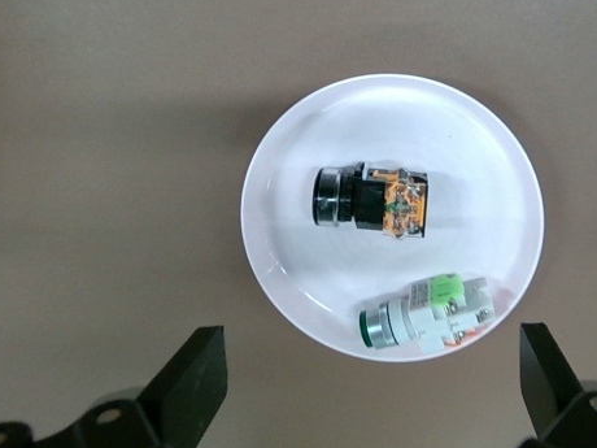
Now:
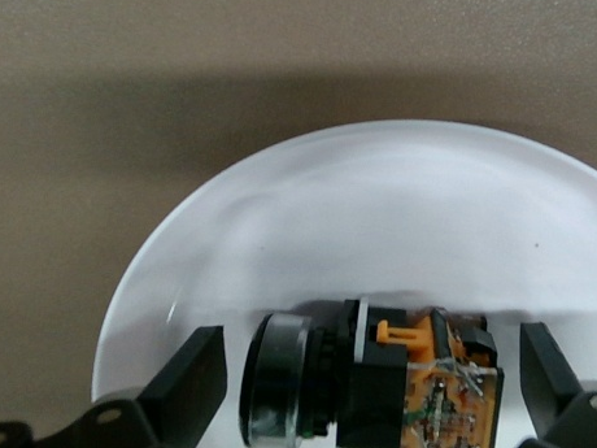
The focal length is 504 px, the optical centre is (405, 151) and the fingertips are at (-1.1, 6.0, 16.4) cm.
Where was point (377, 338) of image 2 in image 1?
[373, 175]
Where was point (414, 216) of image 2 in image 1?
[391, 122]
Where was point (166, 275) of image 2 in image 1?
[273, 154]
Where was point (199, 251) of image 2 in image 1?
[288, 142]
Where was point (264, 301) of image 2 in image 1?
[319, 166]
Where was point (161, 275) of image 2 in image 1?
[271, 154]
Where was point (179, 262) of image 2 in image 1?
[279, 147]
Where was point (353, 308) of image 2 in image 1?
[361, 165]
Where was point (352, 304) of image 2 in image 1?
[361, 164]
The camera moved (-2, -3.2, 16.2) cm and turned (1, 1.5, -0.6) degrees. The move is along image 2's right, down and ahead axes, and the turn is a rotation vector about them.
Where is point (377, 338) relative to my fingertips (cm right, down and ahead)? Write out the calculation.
Match in image 1: (373, 175)
Lens distortion: small
Corrected for the turn = (373, 175) rotated by (-1, -1.5, 0.6) degrees = (359, 183)
Disparity in y = 183 − 338 = -155 px
Pixels from centre = 183 − 151 = 32 px
Depth = (focal length × move down − pixels from centre × move ahead) / disparity = (504 × (-3.2) − 32 × 16.2) / (-155) = (-1612.8 − 518.4) / (-155) = -2131.2 / (-155) = 13.7 cm
Right of the camera = (x − centre x) × depth / focal length = (377 − 405) × 13.7 / 504 = -0.8 cm
Down from the camera = (y − centre y) × depth / focal length = (338 − 151) × 13.7 / 504 = 5.1 cm
Offset = (right, down, depth) − fingertips = (-0.8, 5.1, 13.7) − (-1.1, 6.0, 16.4) = (0.3, -0.9, -2.7) cm
Is that point where the fingertips would close? maybe
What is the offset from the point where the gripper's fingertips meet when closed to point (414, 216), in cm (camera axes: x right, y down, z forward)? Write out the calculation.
Match in image 1: (391, 122)
Lens distortion: small
Corrected for the turn = (391, 122) rotated by (-1, -1.5, 0.6) degrees = (378, 131)
Disparity in y = 131 − 216 = -85 px
Pixels from centre = 131 − 151 = -20 px
Depth = (focal length × move down − pixels from centre × move ahead) / disparity = (504 × (-3.2) − (-20) × 16.2) / (-85) = (-1612.8 − (-324)) / (-85) = -1288.8 / (-85) = 15.2 cm
Right of the camera = (x − centre x) × depth / focal length = (414 − 405) × 15.2 / 504 = 0.3 cm
Down from the camera = (y − centre y) × depth / focal length = (216 − 151) × 15.2 / 504 = 2.0 cm
Offset = (right, down, depth) − fingertips = (0.3, 2.0, 15.2) − (-1.1, 6.0, 16.4) = (1.4, -4.0, -1.2) cm
Is that point where the fingertips would close? no
